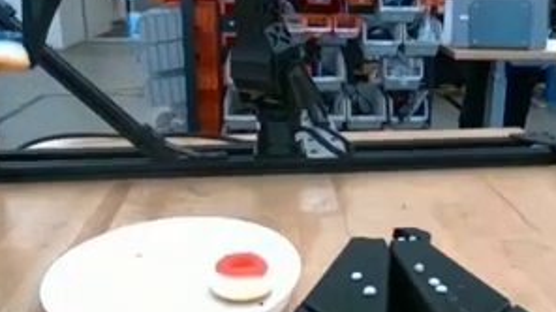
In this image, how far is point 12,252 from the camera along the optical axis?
1.856ft

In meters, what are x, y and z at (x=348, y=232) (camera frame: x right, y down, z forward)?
(0.069, 0.073, 0.585)

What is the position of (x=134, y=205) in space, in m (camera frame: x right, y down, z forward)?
(-0.152, 0.053, 0.665)

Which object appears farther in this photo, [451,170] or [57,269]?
[451,170]

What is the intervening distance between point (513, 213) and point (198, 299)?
0.341 m

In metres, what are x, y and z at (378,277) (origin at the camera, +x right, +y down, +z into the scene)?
(0.014, 0.017, 0.084)

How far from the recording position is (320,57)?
7.708 ft

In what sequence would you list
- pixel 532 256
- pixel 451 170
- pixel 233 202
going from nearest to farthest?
pixel 532 256 → pixel 233 202 → pixel 451 170

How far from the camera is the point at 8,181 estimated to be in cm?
74.2

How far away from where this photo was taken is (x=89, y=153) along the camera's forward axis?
30.52 inches

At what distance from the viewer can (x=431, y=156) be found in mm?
764

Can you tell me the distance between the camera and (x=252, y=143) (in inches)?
31.72

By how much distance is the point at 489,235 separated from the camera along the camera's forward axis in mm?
564

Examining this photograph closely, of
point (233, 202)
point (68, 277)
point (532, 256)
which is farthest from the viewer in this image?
point (233, 202)

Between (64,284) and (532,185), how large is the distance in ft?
1.665

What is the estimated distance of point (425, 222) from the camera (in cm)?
59.9

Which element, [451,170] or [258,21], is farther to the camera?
[451,170]

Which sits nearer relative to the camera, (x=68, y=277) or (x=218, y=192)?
(x=68, y=277)

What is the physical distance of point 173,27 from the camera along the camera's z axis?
263.5cm

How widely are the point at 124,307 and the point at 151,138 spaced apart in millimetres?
319

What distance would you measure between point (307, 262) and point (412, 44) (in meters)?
1.908

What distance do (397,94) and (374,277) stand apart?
231.5 cm

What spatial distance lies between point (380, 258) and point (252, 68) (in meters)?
0.627
